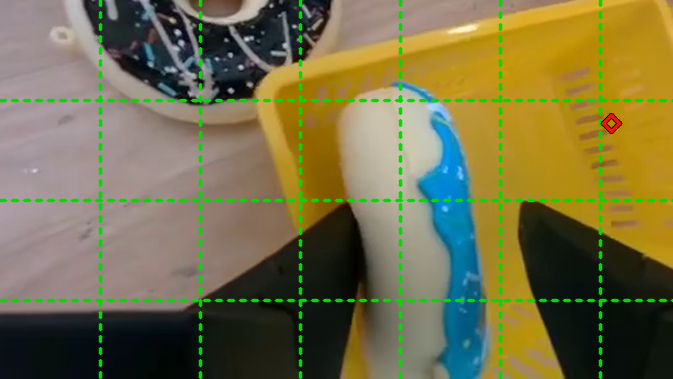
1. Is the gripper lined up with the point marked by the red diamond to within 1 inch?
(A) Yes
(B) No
(B) No
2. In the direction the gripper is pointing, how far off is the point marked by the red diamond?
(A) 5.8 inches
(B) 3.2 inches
(B) 3.2 inches
